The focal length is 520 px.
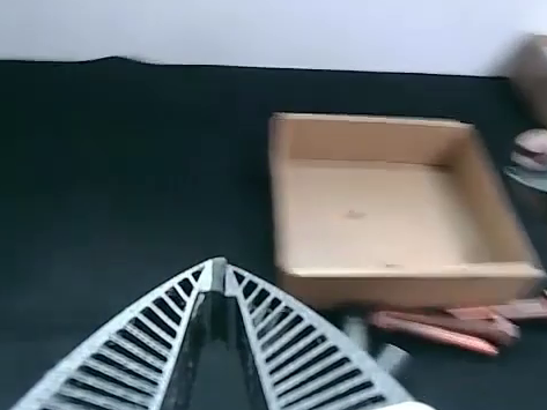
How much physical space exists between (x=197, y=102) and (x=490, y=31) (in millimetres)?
294

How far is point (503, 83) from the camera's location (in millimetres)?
548

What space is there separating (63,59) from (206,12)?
0.457 feet

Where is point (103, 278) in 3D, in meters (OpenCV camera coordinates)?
(-0.102, 0.044, 0.315)

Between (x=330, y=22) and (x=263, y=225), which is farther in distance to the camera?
(x=330, y=22)

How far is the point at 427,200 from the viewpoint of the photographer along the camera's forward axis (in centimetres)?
40.4

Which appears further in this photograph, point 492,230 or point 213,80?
point 213,80

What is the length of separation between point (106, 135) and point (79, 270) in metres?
0.128

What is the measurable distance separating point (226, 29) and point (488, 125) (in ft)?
0.851

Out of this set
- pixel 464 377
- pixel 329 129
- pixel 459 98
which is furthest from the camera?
pixel 459 98

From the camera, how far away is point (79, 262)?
1.051 ft

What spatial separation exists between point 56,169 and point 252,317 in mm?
308

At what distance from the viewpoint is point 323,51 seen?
1.657ft

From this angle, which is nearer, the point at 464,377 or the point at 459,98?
the point at 464,377

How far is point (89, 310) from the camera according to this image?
29.9 centimetres

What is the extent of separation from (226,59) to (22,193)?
0.232m

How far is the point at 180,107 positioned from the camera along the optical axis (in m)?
0.443

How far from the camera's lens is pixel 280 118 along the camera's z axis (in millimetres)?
389

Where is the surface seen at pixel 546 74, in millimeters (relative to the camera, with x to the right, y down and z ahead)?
(256, -123, 497)

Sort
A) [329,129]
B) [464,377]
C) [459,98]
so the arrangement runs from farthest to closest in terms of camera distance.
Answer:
[459,98], [329,129], [464,377]

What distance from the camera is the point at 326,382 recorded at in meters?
0.087

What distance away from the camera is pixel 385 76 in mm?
525

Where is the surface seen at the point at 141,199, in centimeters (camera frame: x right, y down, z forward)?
(-9.2, -0.4, 36.4)
